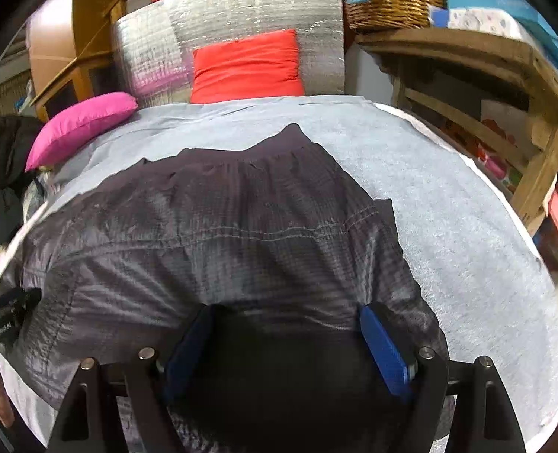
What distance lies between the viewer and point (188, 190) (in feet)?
0.539

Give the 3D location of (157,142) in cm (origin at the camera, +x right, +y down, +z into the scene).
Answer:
(-27.8, -19.7, 45.4)

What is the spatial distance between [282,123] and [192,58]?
72.4cm

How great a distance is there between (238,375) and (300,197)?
0.378 ft

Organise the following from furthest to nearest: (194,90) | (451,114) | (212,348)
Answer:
1. (194,90)
2. (451,114)
3. (212,348)

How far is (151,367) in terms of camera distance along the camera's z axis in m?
0.059

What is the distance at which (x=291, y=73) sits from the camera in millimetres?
652

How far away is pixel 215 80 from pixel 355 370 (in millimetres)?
852

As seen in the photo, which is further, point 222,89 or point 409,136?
point 222,89

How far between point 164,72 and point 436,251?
1133 mm

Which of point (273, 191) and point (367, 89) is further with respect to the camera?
point (367, 89)

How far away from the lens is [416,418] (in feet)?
0.121

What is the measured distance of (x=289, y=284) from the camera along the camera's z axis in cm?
11.6

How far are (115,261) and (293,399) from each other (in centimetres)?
13.3

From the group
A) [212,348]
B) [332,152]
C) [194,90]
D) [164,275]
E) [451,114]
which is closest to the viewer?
[212,348]

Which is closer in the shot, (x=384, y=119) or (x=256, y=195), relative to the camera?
(x=256, y=195)

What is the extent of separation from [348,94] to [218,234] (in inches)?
38.27

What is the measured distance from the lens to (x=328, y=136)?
34.1 cm

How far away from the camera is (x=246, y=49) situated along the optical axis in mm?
650

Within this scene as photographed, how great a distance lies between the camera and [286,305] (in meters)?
0.111

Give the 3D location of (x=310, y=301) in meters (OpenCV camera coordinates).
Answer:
(0.016, 0.038, 0.112)

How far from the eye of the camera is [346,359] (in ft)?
0.305

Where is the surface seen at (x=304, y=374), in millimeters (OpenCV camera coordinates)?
(12, 68, 89)
